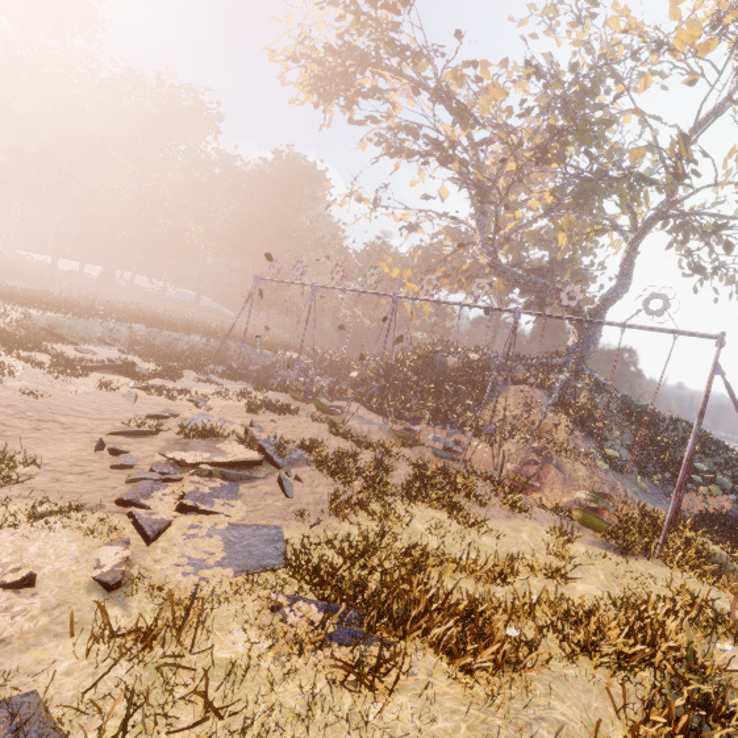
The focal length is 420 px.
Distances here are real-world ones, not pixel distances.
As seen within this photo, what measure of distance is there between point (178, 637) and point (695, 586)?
35.0 ft

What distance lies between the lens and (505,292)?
36.8 metres

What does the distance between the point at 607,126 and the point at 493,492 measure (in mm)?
19203

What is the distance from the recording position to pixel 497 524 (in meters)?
10.6

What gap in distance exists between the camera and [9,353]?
15.9 meters

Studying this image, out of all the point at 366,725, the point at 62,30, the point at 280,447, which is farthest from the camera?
the point at 62,30

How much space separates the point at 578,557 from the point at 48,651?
9.80m

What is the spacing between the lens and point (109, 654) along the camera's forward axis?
4.17 metres

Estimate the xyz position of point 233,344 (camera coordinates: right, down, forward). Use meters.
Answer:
(-10.79, -2.01, 34.43)

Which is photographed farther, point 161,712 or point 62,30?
point 62,30

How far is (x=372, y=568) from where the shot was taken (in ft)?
23.2

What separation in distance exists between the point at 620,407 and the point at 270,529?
23.0 m

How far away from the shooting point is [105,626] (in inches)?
170

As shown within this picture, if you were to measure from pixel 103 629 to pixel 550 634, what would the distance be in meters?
5.40

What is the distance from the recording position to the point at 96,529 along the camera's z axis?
20.5 ft

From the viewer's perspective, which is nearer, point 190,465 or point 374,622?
point 374,622

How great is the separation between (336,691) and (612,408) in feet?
78.8

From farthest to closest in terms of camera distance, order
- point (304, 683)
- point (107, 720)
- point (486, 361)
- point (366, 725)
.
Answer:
point (486, 361) > point (304, 683) > point (366, 725) > point (107, 720)

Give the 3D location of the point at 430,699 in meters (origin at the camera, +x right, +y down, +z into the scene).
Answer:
(0.57, 2.97, 3.77)

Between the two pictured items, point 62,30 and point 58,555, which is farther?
point 62,30

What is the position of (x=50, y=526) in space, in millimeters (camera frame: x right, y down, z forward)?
(-4345, 2165, 6013)

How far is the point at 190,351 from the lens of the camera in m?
30.6

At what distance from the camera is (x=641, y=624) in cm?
576
